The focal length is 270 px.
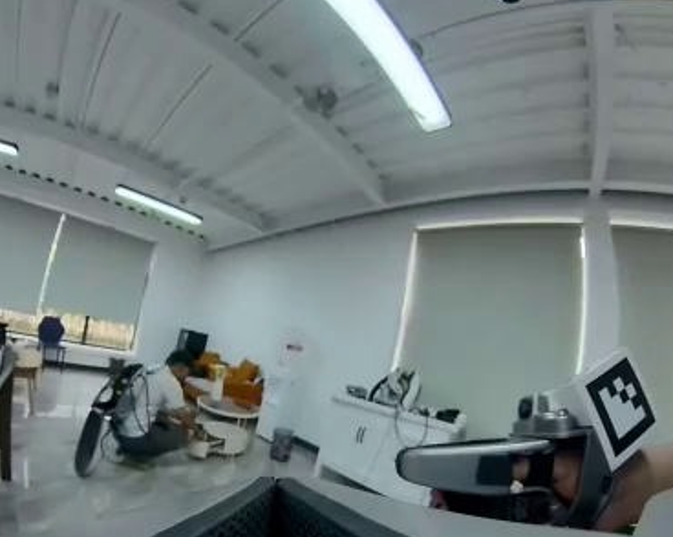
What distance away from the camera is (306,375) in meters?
2.983

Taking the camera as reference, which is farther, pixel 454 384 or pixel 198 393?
pixel 198 393

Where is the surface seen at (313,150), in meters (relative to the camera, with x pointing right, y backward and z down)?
(-0.184, -2.659, -1.120)

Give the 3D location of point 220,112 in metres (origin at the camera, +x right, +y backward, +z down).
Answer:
(-0.911, -2.210, -1.393)

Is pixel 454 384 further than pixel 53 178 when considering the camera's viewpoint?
No

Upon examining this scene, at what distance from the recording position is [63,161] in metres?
2.581

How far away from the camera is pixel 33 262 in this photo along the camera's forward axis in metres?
2.836

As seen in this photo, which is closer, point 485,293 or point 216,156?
point 485,293

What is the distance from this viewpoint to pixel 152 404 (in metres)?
1.332

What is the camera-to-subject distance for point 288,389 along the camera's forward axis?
273.8 cm

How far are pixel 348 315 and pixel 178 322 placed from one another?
3.422 meters

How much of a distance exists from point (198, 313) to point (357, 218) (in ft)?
11.195

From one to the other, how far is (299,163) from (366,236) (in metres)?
1.079

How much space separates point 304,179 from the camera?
10.267 feet

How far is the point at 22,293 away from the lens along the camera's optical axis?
8.615ft

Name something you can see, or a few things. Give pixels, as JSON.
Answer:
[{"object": "motorbike", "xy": [90, 437]}]

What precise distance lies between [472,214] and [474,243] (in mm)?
300

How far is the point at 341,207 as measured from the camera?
334.1 cm
